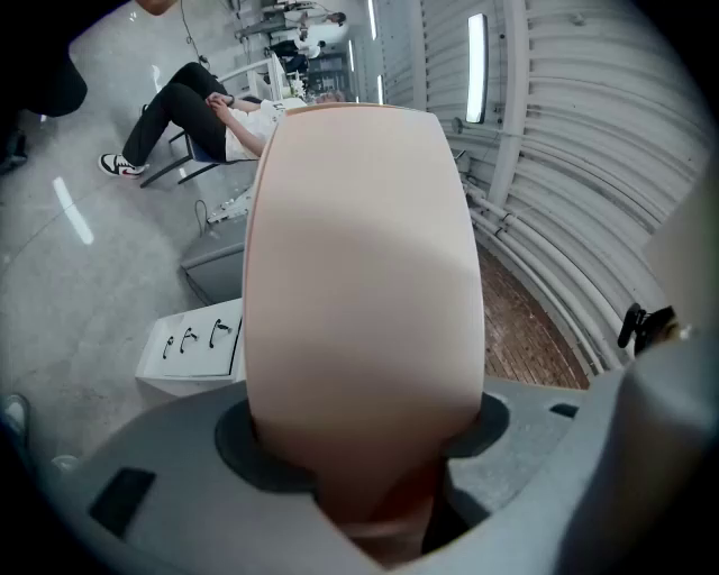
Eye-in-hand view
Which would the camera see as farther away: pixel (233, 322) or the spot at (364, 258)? pixel (233, 322)
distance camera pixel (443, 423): approximately 0.051 m
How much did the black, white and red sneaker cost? The photo can't tell us that.
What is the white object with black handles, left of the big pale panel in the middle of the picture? It looks like a white cabinet or set of drawers with black handles.
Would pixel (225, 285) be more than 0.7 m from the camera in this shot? yes
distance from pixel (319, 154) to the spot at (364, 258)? approximately 0.049 m
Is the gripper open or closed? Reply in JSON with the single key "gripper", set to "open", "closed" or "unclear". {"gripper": "unclear"}
